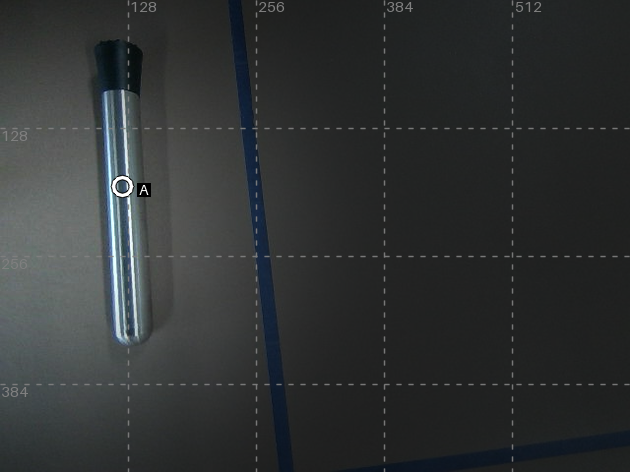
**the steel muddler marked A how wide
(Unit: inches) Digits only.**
1.1

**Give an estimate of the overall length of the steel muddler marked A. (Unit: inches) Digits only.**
8.3

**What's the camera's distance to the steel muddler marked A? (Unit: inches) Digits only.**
12.2

